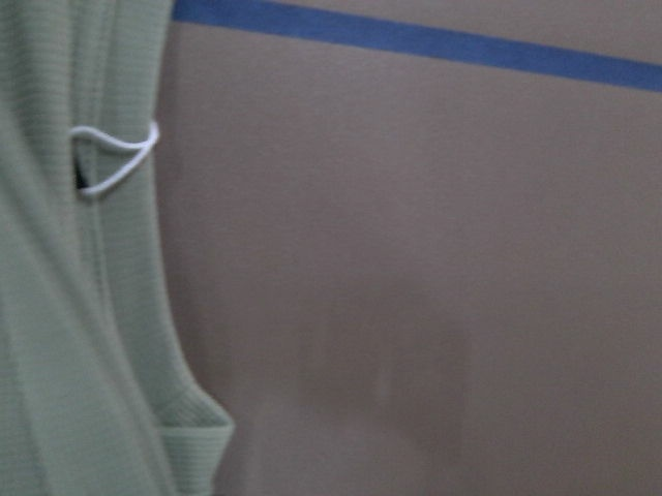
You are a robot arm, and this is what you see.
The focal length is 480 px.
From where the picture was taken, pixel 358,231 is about 158 mm away.
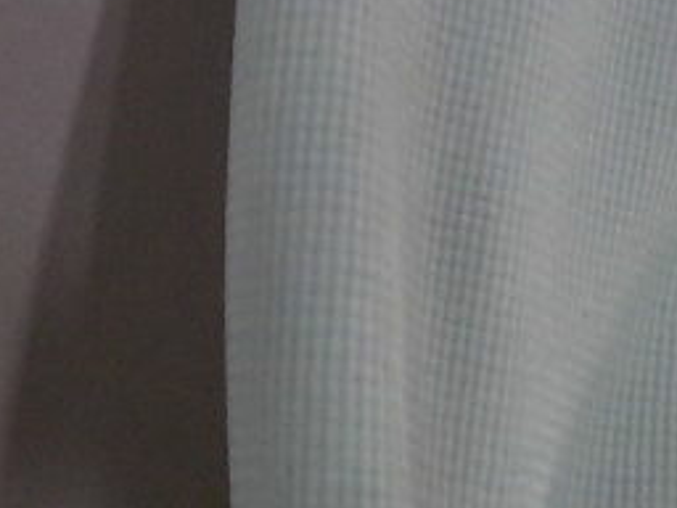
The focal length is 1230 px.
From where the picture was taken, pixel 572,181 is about 200 mm away.
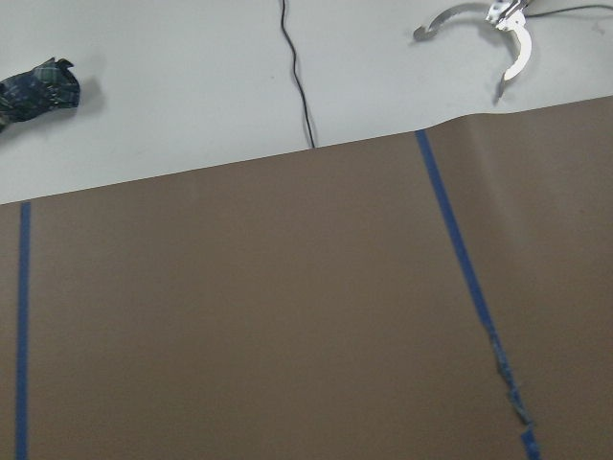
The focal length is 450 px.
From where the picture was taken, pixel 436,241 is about 406 mm away.
